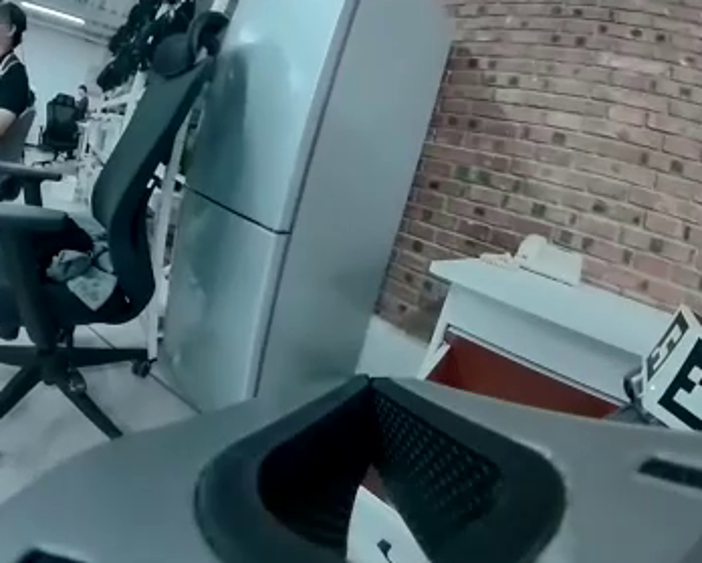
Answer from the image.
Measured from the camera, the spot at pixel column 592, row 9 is 22.6 in away.
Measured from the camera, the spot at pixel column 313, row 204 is 26.3 in away.
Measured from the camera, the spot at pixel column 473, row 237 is 37.0 in away.
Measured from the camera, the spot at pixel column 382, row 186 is 33.6 in away.
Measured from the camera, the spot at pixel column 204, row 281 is 31.7 in away.
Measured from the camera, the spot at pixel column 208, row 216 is 30.4 in away.
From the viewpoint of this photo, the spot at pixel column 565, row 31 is 25.5 in away.
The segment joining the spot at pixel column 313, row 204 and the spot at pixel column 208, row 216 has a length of 12.6 in.
